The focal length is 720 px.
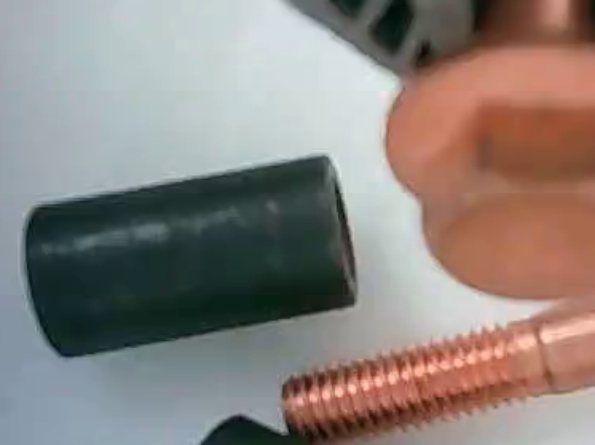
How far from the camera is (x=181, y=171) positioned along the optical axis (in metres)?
0.20

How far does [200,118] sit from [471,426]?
0.12 m

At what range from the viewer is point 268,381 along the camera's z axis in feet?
0.71

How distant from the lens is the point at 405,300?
8.21 inches

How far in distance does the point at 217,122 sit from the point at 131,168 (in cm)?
2.8

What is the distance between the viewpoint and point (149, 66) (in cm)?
19.7

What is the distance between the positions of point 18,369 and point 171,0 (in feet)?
0.38

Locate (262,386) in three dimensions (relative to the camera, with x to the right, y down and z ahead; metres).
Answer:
(-0.011, 0.050, 0.218)

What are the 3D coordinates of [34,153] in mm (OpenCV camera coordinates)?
(-72, -19, 205)

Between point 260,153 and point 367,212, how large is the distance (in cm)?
3.4

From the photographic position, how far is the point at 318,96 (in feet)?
0.65

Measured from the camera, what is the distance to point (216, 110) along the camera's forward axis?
0.654ft

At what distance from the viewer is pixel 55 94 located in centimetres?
20.1

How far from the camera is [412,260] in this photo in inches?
8.10
